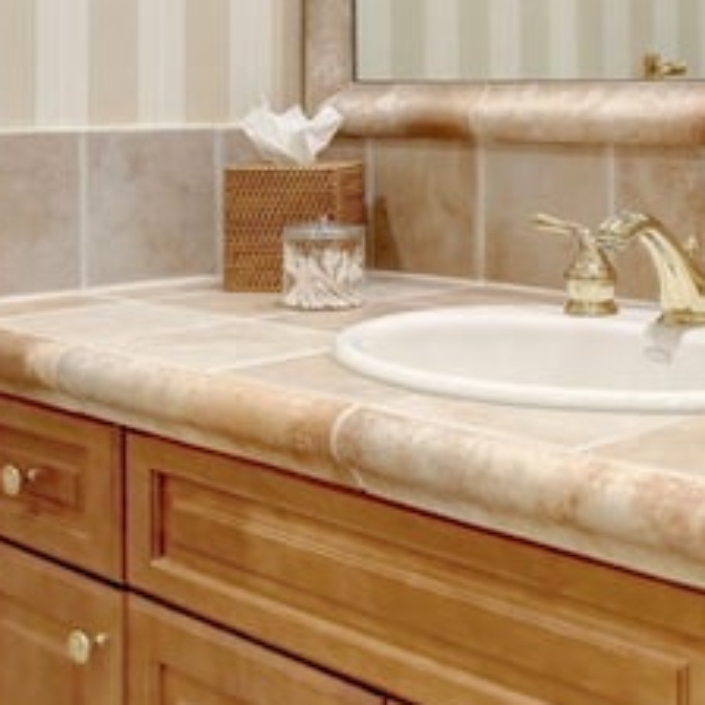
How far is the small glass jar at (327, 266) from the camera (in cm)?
152.2
